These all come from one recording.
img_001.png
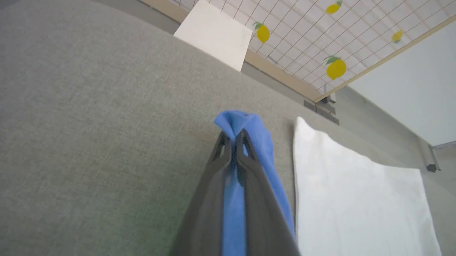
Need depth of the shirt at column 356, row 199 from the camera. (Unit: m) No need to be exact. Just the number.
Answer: 0.23
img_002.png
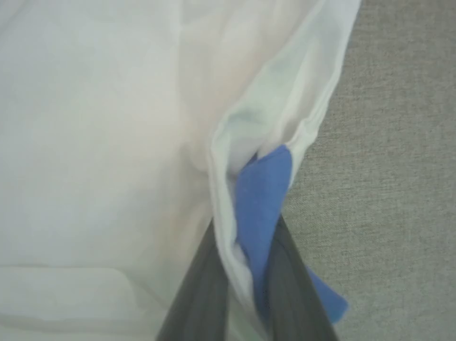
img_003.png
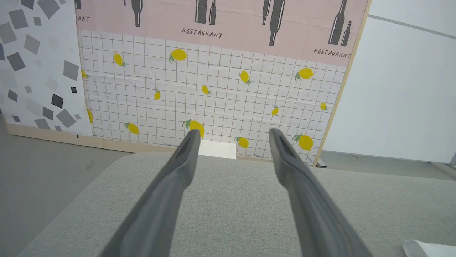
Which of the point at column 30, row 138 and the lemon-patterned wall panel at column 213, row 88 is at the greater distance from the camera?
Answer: point at column 30, row 138
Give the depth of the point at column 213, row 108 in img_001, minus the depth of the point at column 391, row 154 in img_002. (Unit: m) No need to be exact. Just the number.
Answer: 0.08
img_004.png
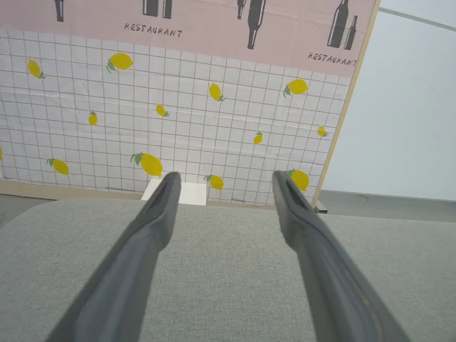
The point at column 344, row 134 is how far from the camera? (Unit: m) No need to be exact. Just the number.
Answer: 1.11
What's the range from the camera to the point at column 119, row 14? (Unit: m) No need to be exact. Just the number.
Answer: 0.67
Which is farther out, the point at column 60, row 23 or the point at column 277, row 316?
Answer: point at column 60, row 23
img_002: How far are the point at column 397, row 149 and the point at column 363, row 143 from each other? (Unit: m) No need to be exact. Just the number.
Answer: 0.02
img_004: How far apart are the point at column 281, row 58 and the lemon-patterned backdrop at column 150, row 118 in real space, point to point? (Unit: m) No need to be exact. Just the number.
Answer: 0.49
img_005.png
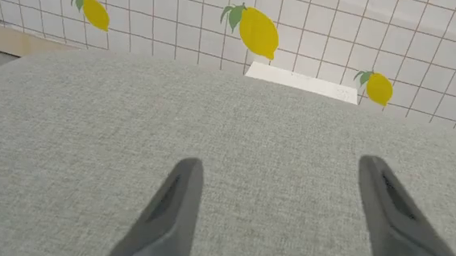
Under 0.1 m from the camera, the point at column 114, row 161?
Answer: No.
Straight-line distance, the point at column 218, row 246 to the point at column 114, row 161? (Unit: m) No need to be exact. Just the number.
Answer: 0.07
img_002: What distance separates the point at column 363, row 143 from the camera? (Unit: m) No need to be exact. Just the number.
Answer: 0.12
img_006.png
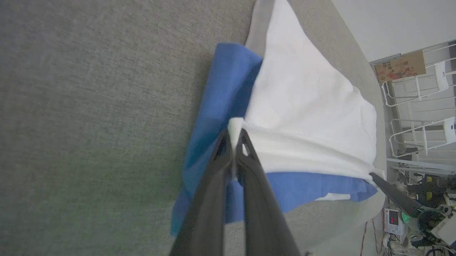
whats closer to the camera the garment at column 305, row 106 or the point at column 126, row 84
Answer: point at column 126, row 84
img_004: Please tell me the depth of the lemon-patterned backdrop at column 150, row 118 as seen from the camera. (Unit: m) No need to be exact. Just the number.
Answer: 0.81
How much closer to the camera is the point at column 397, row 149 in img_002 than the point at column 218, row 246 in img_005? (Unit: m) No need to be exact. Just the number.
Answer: 0.04
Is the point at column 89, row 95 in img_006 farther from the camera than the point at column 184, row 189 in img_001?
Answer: No.
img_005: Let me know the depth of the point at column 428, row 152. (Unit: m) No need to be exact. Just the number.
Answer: 0.24
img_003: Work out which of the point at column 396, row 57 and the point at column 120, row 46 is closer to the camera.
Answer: point at column 120, row 46
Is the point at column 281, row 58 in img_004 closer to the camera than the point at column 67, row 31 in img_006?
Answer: No.
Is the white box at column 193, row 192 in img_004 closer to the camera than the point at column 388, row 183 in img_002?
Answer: No.
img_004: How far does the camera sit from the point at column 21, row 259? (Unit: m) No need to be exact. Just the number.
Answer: 0.26
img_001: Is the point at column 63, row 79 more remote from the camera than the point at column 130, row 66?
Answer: No.
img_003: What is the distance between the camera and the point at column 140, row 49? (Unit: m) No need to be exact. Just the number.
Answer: 0.80
